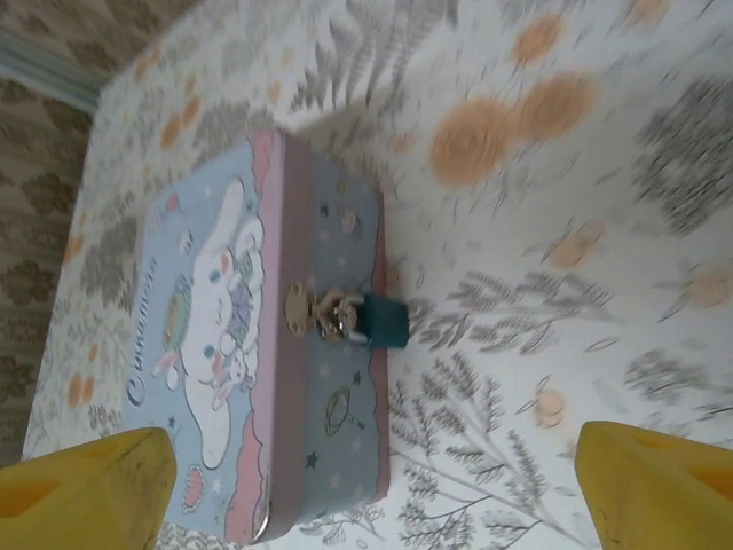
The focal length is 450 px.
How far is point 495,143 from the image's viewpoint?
21.3 cm

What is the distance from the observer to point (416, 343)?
0.219m

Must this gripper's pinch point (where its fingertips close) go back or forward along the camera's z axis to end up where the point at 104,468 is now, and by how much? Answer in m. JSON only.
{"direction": "back", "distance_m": 0.020}

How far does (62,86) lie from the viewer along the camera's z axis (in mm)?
697

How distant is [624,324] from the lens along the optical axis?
162 millimetres

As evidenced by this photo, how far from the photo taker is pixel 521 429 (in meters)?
0.178

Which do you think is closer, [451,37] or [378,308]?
[378,308]

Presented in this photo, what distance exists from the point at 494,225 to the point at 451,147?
5.1 centimetres

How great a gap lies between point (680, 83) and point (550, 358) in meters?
0.115

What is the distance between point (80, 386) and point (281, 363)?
433 mm

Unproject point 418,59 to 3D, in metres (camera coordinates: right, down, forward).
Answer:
(0.028, -0.125, 0.258)

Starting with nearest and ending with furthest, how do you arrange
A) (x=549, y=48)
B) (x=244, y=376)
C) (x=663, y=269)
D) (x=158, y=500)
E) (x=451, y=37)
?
(x=158, y=500) < (x=663, y=269) < (x=244, y=376) < (x=549, y=48) < (x=451, y=37)

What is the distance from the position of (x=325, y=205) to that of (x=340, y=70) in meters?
0.140

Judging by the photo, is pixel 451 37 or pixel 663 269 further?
pixel 451 37

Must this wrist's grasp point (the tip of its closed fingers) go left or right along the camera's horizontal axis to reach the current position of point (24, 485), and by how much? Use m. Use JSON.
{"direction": "left", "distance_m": 0.057}

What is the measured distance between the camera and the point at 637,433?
83 millimetres

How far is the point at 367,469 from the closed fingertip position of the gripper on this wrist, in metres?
0.120

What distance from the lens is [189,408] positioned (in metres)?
0.200

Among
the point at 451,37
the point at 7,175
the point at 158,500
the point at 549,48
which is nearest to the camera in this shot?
the point at 158,500

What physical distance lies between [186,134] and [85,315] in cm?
25.6

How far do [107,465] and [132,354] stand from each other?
0.644 ft

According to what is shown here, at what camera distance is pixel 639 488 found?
0.074 metres

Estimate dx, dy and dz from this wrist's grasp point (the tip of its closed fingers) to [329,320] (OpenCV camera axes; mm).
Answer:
(-19, -16, 101)

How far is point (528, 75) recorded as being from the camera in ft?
0.687

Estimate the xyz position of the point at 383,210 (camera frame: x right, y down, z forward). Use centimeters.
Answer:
(0.7, -3.6, 24.9)

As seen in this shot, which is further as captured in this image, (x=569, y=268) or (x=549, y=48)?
(x=549, y=48)

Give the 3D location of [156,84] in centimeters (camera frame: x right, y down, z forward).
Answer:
(-25.5, -22.7, 52.8)
